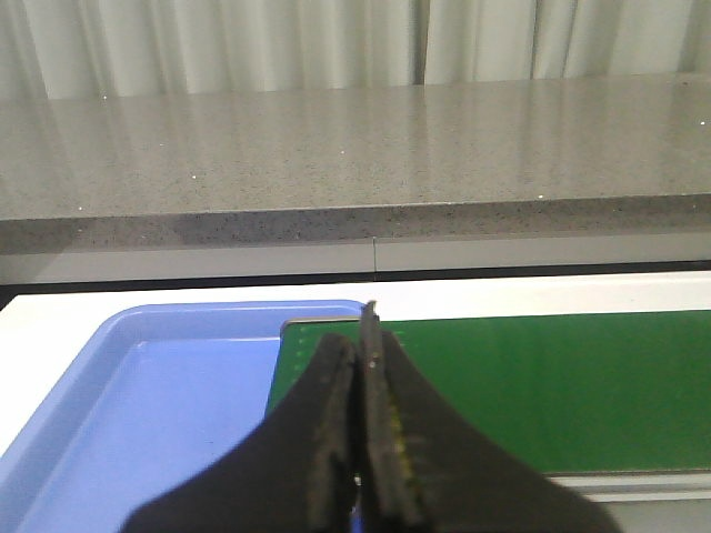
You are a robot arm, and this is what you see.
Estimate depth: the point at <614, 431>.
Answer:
32.5 centimetres
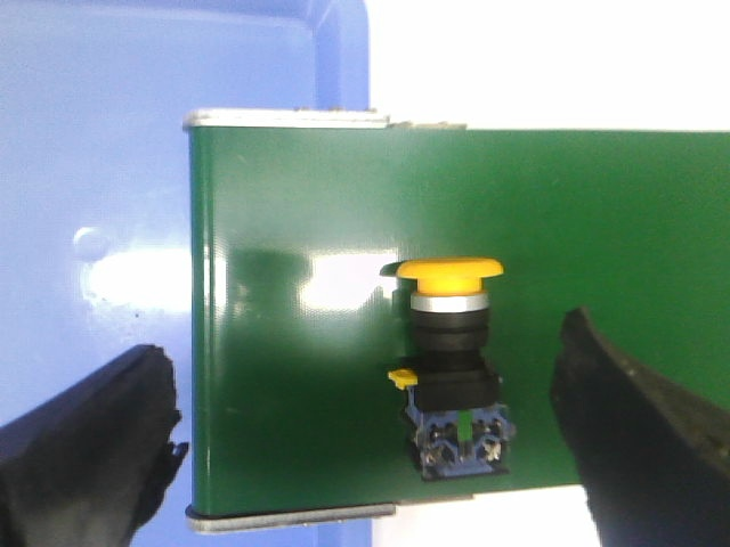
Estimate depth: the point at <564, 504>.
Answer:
30.4 centimetres
